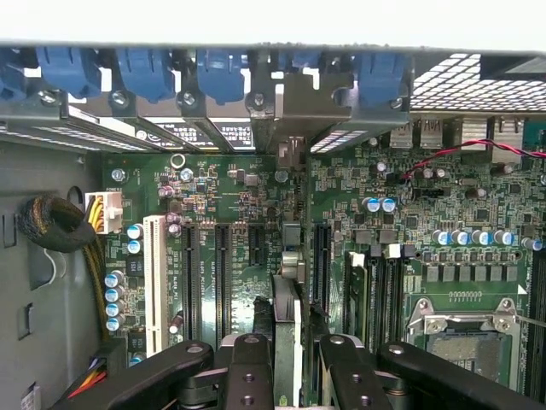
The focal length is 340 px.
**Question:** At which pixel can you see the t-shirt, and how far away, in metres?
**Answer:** I don't see any t-shirt in this image.

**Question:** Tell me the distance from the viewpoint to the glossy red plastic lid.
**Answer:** I can't see the glossy red plastic lid here.

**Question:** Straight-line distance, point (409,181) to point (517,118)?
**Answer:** 0.064 metres.

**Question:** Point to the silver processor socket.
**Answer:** (464,329)

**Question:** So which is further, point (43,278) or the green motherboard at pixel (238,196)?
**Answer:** The green motherboard at pixel (238,196).

